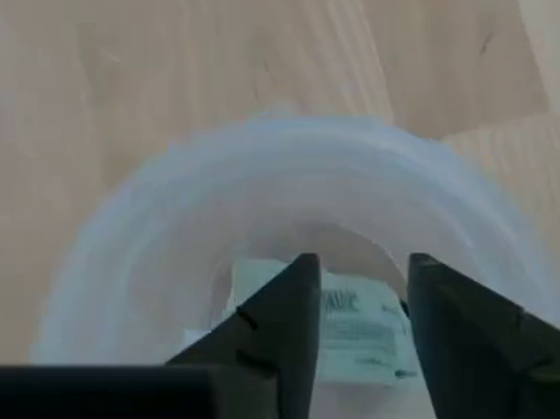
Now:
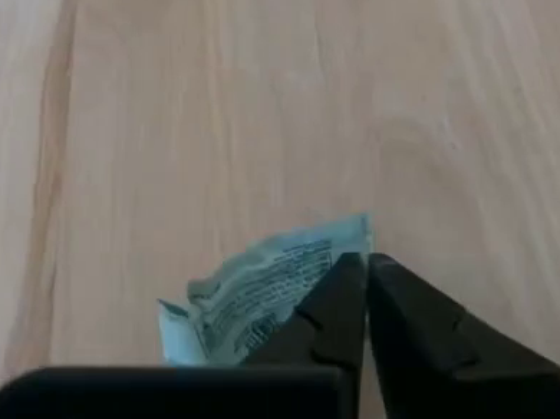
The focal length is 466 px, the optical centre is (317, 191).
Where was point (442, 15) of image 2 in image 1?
out of view
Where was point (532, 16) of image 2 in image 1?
out of view
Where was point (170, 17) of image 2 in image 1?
out of view
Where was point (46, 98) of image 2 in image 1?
out of view
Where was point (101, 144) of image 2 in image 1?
out of view
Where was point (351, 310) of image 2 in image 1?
on the gripper
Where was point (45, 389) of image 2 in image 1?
on the gripper
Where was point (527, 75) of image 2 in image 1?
out of view
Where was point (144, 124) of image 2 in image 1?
out of view
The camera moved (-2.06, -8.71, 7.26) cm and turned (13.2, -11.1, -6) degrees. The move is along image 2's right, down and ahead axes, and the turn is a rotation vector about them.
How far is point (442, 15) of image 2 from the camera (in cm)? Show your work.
In image 1: out of view, so can't triangulate
Depth by eye ≈ 13.1 cm
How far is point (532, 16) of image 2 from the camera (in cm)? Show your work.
In image 1: out of view, so can't triangulate
Depth by eye ≈ 12.6 cm
